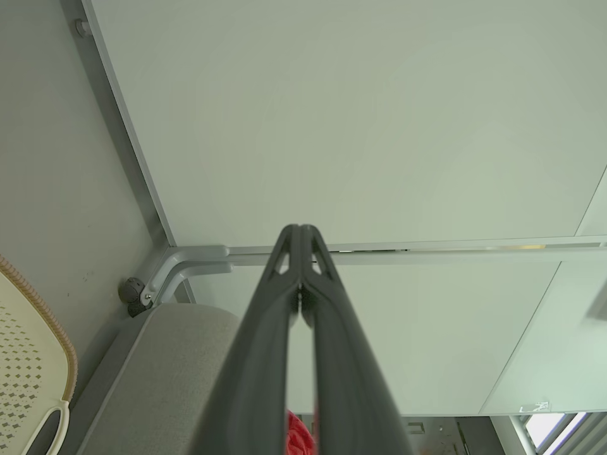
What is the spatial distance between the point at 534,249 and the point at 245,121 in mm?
880

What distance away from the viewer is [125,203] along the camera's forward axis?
0.797 metres

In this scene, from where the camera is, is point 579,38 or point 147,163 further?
point 147,163

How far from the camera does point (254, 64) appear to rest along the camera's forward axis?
2.052 feet

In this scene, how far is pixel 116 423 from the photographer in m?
0.513

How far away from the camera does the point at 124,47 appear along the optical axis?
0.608 meters

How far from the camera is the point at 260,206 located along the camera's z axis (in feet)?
2.734

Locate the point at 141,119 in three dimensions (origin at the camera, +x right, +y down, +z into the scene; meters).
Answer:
(-0.377, -0.254, 0.696)

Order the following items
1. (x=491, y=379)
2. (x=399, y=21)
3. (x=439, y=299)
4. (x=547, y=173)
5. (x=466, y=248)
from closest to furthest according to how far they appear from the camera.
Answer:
(x=399, y=21) → (x=547, y=173) → (x=466, y=248) → (x=439, y=299) → (x=491, y=379)

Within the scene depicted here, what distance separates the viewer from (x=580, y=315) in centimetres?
103.7

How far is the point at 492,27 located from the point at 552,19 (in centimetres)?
11.1

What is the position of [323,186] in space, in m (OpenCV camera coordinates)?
(0.052, -0.107, 0.794)

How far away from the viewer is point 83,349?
2.086ft

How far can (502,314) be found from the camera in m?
1.050

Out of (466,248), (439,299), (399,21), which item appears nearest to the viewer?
(399,21)

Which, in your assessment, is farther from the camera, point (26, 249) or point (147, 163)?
point (147, 163)

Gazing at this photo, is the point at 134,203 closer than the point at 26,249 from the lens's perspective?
No

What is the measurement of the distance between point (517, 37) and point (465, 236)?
491 mm

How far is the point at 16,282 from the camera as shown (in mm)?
349

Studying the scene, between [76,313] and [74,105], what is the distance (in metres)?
0.442

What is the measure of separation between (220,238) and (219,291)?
8.74 inches

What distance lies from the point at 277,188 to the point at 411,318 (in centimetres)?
66.2

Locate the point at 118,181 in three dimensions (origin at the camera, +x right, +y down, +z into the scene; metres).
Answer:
(-0.473, -0.118, 0.767)
